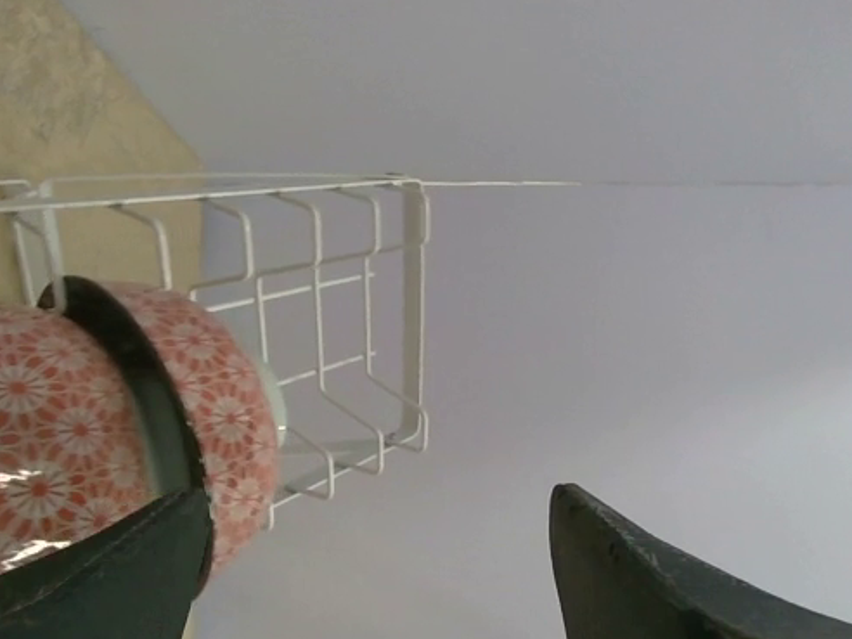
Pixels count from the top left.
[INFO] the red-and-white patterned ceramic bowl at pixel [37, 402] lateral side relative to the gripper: Left.
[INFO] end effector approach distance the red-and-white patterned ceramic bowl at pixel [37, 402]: 2.8 cm.
